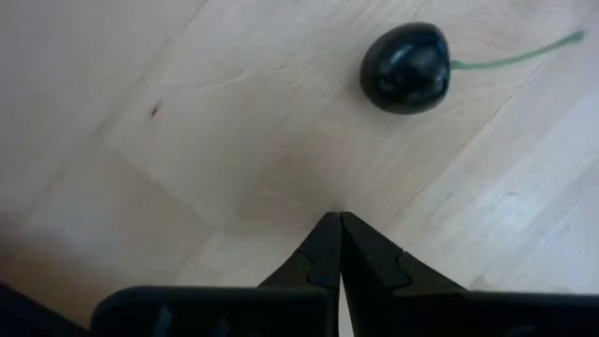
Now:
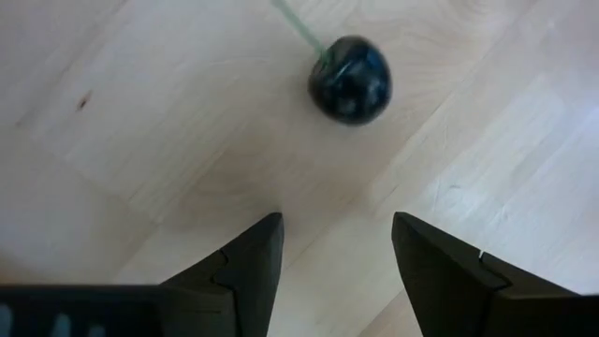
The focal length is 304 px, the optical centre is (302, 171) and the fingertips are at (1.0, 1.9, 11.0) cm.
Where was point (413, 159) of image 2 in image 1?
[470, 164]
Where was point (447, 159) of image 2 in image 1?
[505, 165]
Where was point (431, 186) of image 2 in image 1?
[488, 193]
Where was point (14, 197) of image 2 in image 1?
[90, 199]
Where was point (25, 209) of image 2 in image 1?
[99, 211]
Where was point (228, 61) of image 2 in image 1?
[289, 67]
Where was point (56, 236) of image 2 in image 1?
[124, 237]
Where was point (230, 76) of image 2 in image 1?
[291, 82]
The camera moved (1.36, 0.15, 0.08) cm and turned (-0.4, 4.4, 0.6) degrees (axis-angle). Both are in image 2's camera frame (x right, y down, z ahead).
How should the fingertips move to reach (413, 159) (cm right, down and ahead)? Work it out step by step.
Match in image 1: (470, 164)
Lens distortion: small
Corrected for the turn = (470, 164) rotated by (0.4, -4.4, -0.6) degrees = (441, 161)
Parallax in x = 441 - 413 = 28 px
Pixels from centre = 441 - 302 = 139 px
Depth = (focal length * move right - pixels from centre * move ahead) / parallax = (304 * 1.36 - 139 * 0.08) / 28 = (413.44 - 11.12) / 28 = 402.32 / 28 = 14.4 cm
Right of the camera = (x - centre x) * depth / focal length = (413 - 302) * 14.4 / 304 = 5.3 cm
Down from the camera = (y - centre y) * depth / focal length = (159 - 171) * 14.4 / 304 = -0.6 cm
Offset = (right, down, depth) - fingertips = (5.3, -0.6, 14.4) - (1.0, 1.9, 11.0) = (4.3, -2.5, 3.4) cm
Would closing now pinch that exact spot? no
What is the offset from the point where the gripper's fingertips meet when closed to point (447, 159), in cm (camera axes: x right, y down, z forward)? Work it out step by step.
Match in image 1: (505, 165)
Lens distortion: small
Corrected for the turn = (505, 165) rotated by (0.4, -4.4, -0.6) degrees = (473, 161)
Parallax in x = 473 - 447 = 26 px
Pixels from centre = 473 - 302 = 171 px
Depth = (focal length * move right - pixels from centre * move ahead) / parallax = (304 * 1.36 - 171 * 0.08) / 26 = (413.44 - 13.68) / 26 = 399.76 / 26 = 15.4 cm
Right of the camera = (x - centre x) * depth / focal length = (447 - 302) * 15.4 / 304 = 7.3 cm
Down from the camera = (y - centre y) * depth / focal length = (159 - 171) * 15.4 / 304 = -0.6 cm
Offset = (right, down, depth) - fingertips = (7.3, -0.6, 15.4) - (1.0, 1.9, 11.0) = (6.3, -2.5, 4.4) cm
Would closing now pinch that exact spot? no
